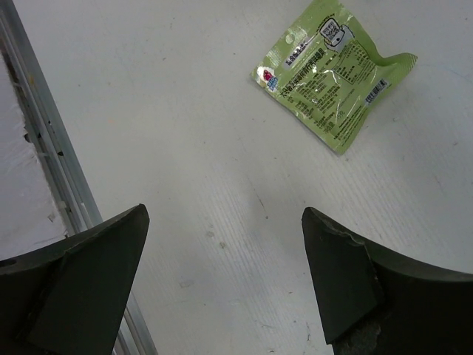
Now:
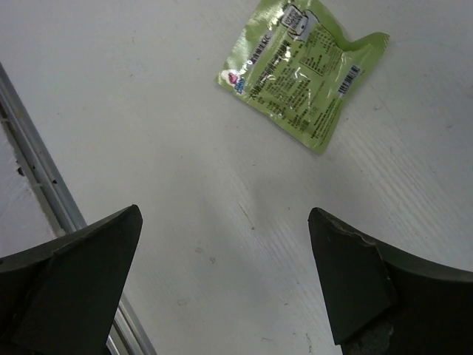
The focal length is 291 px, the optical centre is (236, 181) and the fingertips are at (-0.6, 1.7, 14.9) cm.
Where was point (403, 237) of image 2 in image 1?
[406, 238]
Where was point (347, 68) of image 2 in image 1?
[376, 80]
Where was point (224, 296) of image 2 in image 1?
[229, 281]
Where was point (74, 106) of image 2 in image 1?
[97, 80]
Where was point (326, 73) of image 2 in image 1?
[356, 82]
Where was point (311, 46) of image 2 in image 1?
[345, 57]
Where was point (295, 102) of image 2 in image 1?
[323, 104]
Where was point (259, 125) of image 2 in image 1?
[285, 121]
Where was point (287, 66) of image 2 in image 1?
[320, 71]
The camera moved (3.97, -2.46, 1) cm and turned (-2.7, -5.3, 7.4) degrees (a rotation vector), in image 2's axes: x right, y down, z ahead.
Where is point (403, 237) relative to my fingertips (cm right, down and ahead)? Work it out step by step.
In image 1: (406, 238)
Lens distortion: small
Corrected for the turn = (406, 238) rotated by (2.7, 5.3, -7.4) degrees = (448, 202)
Parallax in x = 448 - 403 = 45 px
Pixels from centre = 448 - 236 = 212 px
Depth = (focal length * move right - pixels from centre * move ahead) / parallax = (291 * 3.97 - 212 * 1) / 45 = (1155.27 - 212) / 45 = 943.27 / 45 = 21.0 cm
Right of the camera ~ 12.2 cm
Down from the camera ~ 4.1 cm
From the fingertips = (right, down, depth) - fingertips = (12.2, 4.1, 21.0) - (-0.6, 1.7, 14.9) = (12.8, 2.4, 6.1) cm
Is that point where the fingertips would close? no
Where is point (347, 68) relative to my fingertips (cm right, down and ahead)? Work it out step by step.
In image 1: (376, 80)
Lens distortion: small
Corrected for the turn = (376, 80) rotated by (2.7, 5.3, -7.4) degrees = (397, 39)
Parallax in x = 397 - 347 = 50 px
Pixels from centre = 397 - 236 = 161 px
Depth = (focal length * move right - pixels from centre * move ahead) / parallax = (291 * 3.97 - 161 * 1) / 50 = (1155.27 - 161) / 50 = 994.27 / 50 = 19.9 cm
Right of the camera ~ 7.7 cm
Down from the camera ~ -7.9 cm
From the fingertips = (right, down, depth) - fingertips = (7.7, -7.9, 19.9) - (-0.6, 1.7, 14.9) = (8.3, -9.6, 5.0) cm
Is that point where the fingertips would close? no
